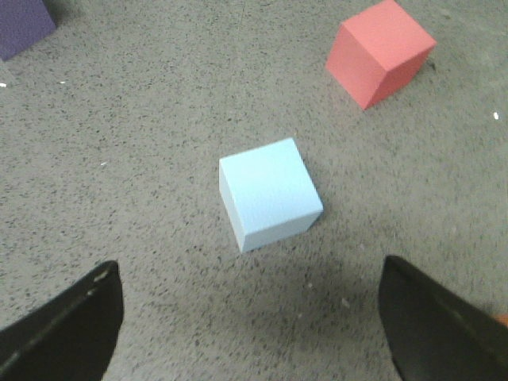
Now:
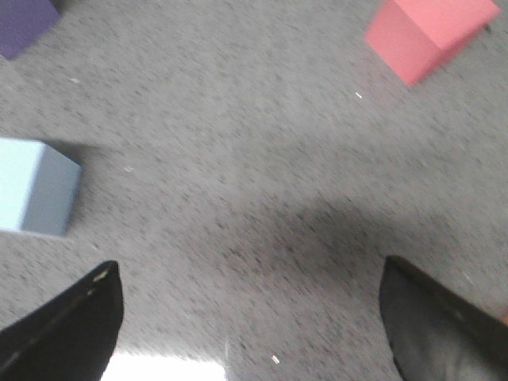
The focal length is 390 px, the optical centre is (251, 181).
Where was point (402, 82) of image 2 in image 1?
[359, 106]
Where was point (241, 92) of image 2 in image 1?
[214, 103]
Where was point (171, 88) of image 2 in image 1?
[151, 95]
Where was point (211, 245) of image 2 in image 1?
[173, 237]
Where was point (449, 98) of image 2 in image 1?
[400, 122]
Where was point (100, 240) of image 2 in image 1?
[67, 226]
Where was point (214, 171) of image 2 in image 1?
[183, 170]
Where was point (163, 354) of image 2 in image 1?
hidden
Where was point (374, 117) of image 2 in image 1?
[332, 134]
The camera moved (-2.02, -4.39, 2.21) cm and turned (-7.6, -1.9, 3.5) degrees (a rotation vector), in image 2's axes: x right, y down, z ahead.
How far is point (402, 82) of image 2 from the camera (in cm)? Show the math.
Match in image 1: (359, 106)
Lens distortion: small
With the camera's turn undone = (359, 106) rotated by (7.6, 1.9, -3.5) degrees = (371, 42)
Disparity in y = 42 - 82 = -40 px
Pixels from centre = 42 - 181 = -139 px
Depth = (focal length × move down - pixels from centre × move ahead) / disparity = (390 × (-4.39) - (-139) × 2.21) / (-40) = (-1712.1 - (-307.19)) / (-40) = -1404.91 / (-40) = 35.1 cm
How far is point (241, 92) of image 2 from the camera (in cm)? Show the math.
Match in image 1: (214, 103)
Lens distortion: small
With the camera's turn undone = (214, 103) rotated by (7.6, 1.9, -3.5) degrees = (219, 50)
Disparity in y = 50 - 92 = -42 px
Pixels from centre = 50 - 181 = -131 px
Depth = (focal length × move down - pixels from centre × move ahead) / disparity = (390 × (-4.39) - (-131) × 2.21) / (-42) = (-1712.1 - (-289.51)) / (-42) = -1422.59 / (-42) = 33.9 cm
